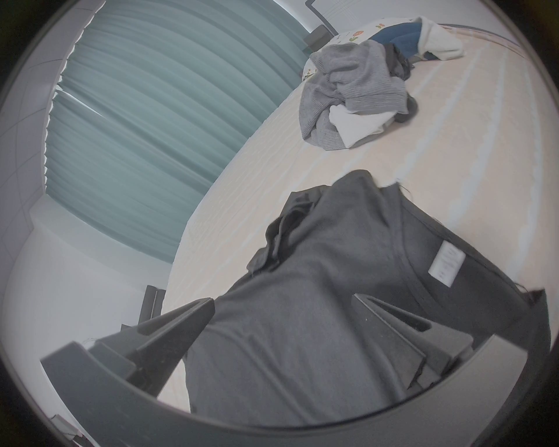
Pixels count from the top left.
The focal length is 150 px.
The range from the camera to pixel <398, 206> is 4.9 inches.
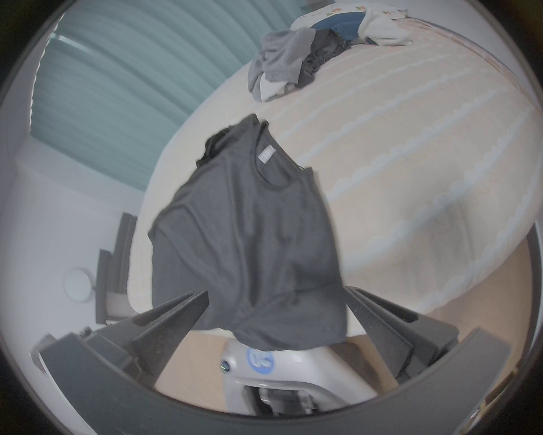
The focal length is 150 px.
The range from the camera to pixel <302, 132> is 8.8 inches.
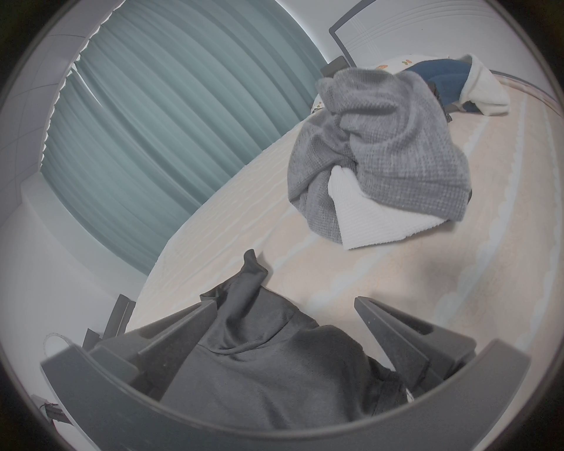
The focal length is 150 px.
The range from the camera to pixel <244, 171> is 32.8 inches.
